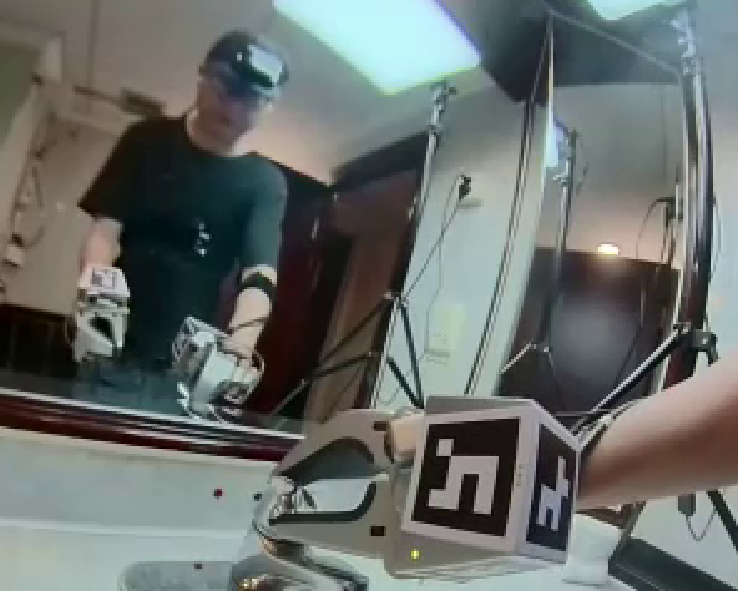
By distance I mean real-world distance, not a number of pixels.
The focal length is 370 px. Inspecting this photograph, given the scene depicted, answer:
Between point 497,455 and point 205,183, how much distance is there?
1.01 m

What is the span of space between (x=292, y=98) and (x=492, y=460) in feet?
6.59

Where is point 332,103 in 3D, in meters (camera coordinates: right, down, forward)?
(-0.133, -0.930, 1.850)

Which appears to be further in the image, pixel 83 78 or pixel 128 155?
pixel 83 78

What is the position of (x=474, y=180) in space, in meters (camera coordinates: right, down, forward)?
(0.328, -0.354, 1.234)

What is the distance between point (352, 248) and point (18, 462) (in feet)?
6.85

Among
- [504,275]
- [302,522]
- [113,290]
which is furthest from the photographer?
[504,275]

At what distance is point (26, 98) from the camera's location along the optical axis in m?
1.20

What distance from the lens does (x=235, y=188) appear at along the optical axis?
3.339 ft

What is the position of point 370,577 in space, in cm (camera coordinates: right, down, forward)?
(2.2, 32.9, 37.4)

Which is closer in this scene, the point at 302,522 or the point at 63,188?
the point at 302,522

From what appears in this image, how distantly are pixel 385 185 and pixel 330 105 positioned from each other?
18.53 inches

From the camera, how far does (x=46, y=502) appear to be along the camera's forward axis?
226 millimetres

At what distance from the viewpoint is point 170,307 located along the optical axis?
906mm

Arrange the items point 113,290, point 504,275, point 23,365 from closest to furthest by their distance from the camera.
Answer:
point 113,290, point 504,275, point 23,365

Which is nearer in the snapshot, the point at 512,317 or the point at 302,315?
the point at 512,317

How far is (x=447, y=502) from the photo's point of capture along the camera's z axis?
16.0 cm

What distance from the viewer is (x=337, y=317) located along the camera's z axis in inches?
90.71

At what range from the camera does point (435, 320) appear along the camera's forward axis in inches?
45.59

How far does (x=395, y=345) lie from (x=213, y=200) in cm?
60.8

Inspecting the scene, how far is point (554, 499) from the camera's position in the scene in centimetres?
15.8

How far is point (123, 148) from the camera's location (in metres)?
0.88

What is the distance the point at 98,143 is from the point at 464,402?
2.34 m
